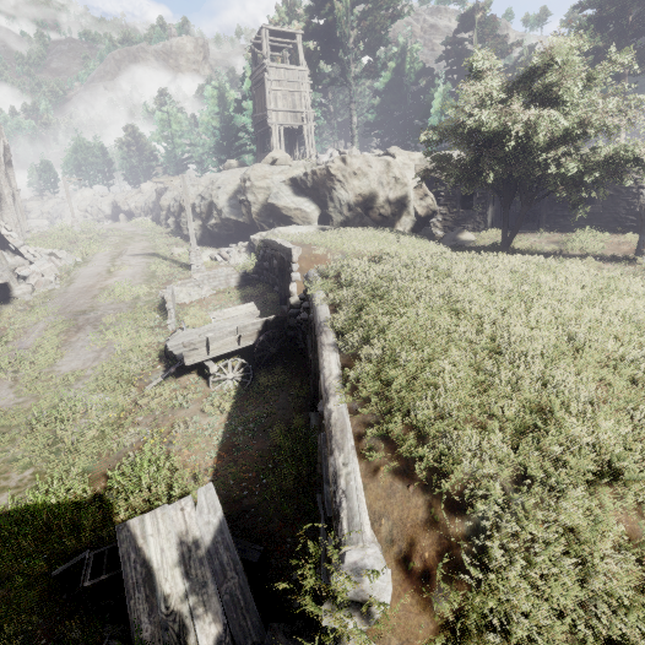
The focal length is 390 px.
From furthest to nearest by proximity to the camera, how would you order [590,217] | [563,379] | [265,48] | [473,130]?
[265,48]
[590,217]
[473,130]
[563,379]

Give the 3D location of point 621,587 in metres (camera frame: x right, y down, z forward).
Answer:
(2.22, 1.96, 2.87)

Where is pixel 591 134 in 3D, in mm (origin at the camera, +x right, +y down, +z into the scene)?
(8135, -5691, 11478)

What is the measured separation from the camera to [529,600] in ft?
9.37

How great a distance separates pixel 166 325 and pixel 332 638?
13.1m

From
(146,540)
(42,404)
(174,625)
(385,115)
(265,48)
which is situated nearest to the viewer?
(174,625)

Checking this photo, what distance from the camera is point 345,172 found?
1963 centimetres

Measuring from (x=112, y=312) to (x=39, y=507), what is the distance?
402 inches

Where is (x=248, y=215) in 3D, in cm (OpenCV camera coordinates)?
(-430, -632, 2304)

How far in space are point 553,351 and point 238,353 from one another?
9.42 m

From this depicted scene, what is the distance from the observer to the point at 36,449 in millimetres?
8379

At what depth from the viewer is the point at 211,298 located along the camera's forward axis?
16.9 m

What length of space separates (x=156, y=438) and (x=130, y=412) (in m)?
1.28

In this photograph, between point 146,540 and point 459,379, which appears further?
point 146,540

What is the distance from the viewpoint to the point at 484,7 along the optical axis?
31966mm

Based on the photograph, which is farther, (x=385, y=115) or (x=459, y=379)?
(x=385, y=115)

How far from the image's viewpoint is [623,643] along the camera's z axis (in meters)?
2.84

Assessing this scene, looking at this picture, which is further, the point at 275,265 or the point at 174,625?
the point at 275,265

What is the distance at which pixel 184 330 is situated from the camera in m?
11.6

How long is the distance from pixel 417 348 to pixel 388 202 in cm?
1757

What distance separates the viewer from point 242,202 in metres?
22.8

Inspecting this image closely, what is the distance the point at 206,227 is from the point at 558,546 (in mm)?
27223

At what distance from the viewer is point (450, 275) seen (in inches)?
285
